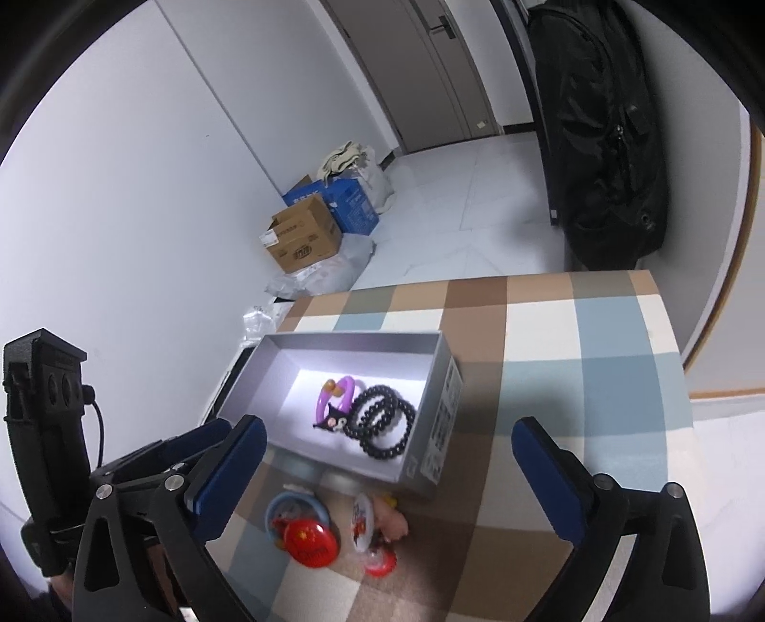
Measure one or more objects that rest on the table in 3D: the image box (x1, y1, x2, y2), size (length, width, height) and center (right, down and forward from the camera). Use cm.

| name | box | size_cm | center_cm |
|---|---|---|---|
| red round charm | [284, 518, 339, 568] | [4.1, 3.7, 2.0] | [-5.2, 16.4, 15.7] |

